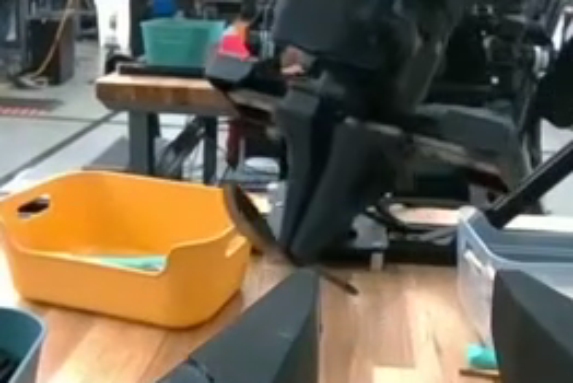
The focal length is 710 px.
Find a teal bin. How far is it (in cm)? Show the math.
Pixel: (178, 42)
Edge pixels: (143, 42), (217, 42)
Span in pixels = 217 - 143 = 74 px
Actual span ≈ 20.0 cm
Distance = focal length · actual span / span in pixels = 710 · 20.0 / 74 = 191.9 cm
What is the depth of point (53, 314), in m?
0.58
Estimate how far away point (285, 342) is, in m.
0.08
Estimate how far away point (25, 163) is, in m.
3.69
